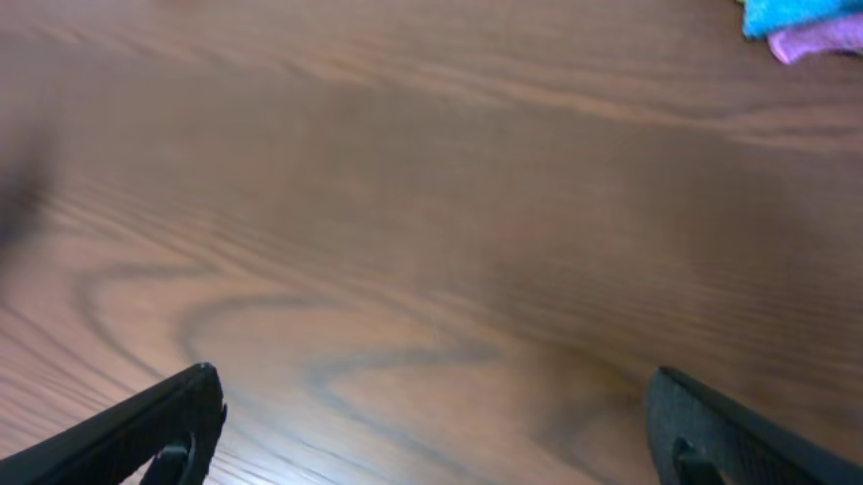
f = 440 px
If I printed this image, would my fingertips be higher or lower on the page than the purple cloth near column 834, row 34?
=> lower
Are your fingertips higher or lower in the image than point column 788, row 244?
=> lower
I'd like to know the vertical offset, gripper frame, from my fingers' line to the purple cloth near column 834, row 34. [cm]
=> up: 7.6 cm
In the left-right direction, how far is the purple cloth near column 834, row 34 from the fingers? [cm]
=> right: 26.0 cm
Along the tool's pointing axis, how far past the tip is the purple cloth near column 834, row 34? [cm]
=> about 24.1 cm
